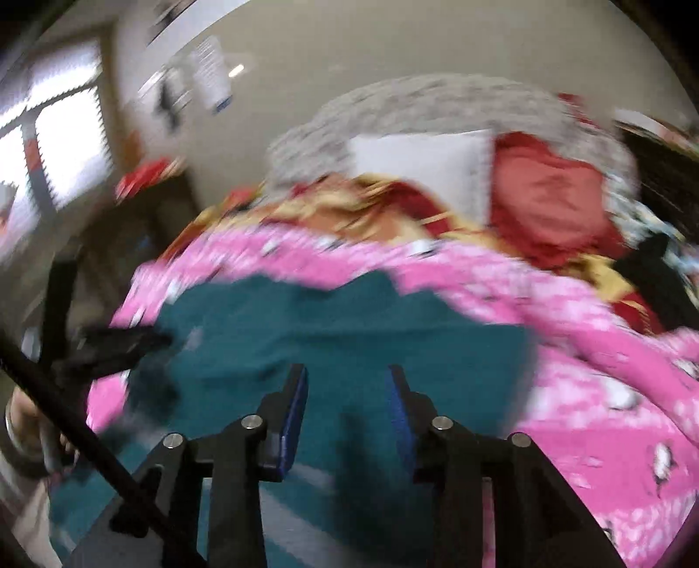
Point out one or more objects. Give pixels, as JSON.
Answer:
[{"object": "pink blanket", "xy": [612, 393]}]

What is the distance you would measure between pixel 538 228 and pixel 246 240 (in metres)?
0.645

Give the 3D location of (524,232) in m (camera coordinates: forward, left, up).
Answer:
(0.521, -0.429, 0.163)

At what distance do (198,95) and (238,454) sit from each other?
72.27 inches

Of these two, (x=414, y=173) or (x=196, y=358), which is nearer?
(x=196, y=358)

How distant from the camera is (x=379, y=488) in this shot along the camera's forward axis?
0.484 ft

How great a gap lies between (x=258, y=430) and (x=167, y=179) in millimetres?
1902

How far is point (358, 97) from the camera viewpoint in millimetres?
686

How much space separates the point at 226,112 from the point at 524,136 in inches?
56.35

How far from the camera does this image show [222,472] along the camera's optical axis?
0.185 ft

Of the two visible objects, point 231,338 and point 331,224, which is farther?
point 331,224

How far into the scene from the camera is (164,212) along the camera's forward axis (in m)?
1.706

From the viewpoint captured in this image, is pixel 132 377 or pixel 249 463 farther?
pixel 132 377

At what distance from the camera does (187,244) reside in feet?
2.003

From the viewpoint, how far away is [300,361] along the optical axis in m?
0.218

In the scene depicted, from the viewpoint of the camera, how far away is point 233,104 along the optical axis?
106.9 centimetres

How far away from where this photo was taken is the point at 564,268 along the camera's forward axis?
0.425 metres

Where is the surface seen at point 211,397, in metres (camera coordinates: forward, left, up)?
(0.202, 0.116, -0.084)
